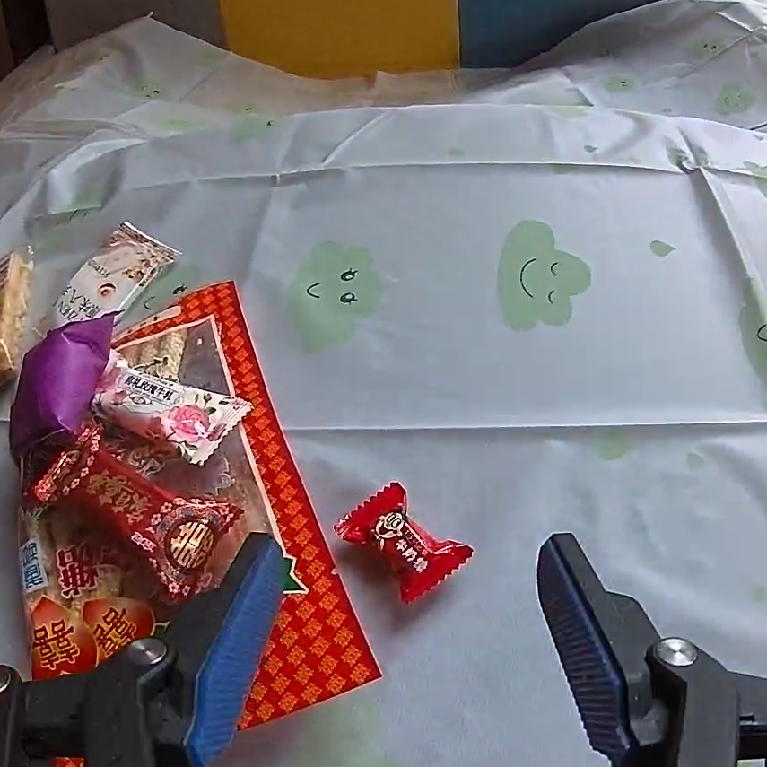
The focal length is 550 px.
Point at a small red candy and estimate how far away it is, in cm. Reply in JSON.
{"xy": [405, 540], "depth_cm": 18.1}
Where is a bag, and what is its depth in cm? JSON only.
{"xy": [314, 631], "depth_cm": 15.4}
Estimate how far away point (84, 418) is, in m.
0.191
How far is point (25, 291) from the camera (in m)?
0.276
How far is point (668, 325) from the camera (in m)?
0.229
